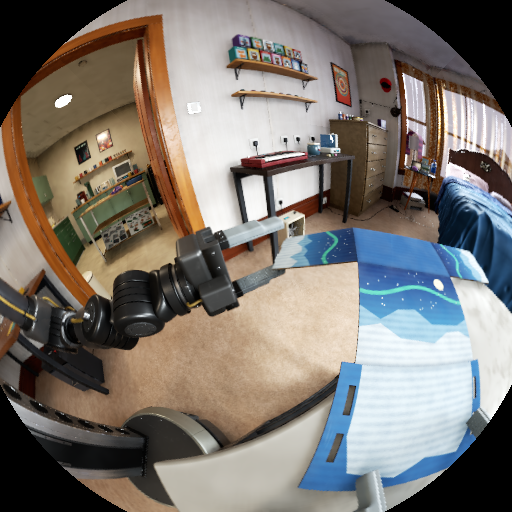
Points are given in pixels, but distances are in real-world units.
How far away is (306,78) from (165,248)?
237.3 cm

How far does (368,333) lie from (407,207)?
2974mm

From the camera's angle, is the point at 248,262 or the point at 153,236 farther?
the point at 153,236

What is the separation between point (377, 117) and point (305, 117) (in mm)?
1525

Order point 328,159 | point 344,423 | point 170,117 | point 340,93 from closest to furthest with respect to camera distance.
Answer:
point 344,423, point 170,117, point 328,159, point 340,93

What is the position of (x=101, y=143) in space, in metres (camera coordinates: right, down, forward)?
(-3.451, -2.513, 2.134)

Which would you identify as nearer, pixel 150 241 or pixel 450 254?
pixel 450 254

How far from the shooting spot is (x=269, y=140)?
1200 millimetres

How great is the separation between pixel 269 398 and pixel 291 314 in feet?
1.72

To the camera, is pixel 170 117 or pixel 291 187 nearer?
pixel 170 117

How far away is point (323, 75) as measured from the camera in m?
1.06

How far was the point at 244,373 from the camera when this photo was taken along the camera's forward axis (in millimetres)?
763

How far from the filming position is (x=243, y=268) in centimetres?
140.5

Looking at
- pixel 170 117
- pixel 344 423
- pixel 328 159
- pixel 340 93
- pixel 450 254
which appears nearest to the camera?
pixel 344 423

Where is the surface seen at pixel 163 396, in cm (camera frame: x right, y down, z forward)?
(-52.3, 79.5, 64.6)

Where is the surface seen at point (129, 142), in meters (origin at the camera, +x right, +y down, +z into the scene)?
(-2.895, -2.598, 2.583)

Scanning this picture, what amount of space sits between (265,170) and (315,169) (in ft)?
3.78

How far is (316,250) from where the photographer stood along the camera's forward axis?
0.24 metres

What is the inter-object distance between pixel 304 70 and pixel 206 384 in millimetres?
2454

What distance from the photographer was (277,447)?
0.07 metres

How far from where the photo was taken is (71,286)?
0.70 metres

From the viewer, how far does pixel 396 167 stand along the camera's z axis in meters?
1.78

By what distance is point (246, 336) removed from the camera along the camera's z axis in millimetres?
940
